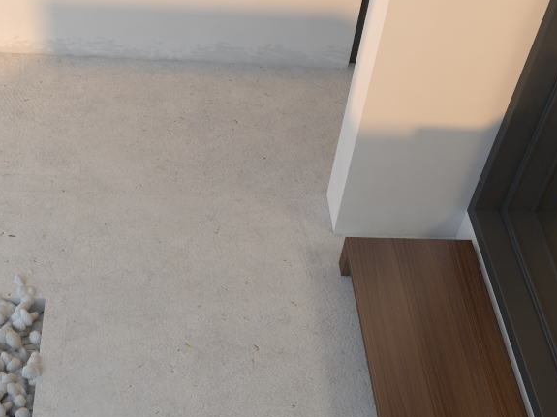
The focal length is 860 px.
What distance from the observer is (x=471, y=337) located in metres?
2.09

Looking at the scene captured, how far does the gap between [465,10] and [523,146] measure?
425 mm

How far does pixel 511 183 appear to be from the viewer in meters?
2.34

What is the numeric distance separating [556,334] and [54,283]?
126cm

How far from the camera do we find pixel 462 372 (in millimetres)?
2009

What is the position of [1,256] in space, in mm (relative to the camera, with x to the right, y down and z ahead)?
(-731, 126, 2237)

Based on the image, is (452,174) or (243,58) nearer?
(452,174)

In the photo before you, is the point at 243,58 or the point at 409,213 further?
the point at 243,58

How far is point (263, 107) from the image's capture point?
9.36 feet

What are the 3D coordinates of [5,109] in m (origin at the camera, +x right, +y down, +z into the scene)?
(-0.85, -0.30, 2.69)

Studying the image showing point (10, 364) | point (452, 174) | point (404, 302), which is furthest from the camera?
point (452, 174)

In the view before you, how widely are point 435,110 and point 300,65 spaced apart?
94cm

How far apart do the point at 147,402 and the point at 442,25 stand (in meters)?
1.10

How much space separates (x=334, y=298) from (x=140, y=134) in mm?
845

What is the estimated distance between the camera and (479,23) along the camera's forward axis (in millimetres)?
2041

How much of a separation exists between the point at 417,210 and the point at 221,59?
0.97 m

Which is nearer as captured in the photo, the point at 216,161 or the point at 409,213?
the point at 409,213

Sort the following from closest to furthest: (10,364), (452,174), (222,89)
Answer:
(10,364), (452,174), (222,89)

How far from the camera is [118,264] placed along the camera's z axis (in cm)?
227

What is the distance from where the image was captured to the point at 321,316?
2.22 metres

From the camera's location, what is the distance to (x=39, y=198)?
2.42 meters

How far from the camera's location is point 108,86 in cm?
284

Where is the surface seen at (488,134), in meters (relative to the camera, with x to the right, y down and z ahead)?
(0.54, -0.18, 2.26)
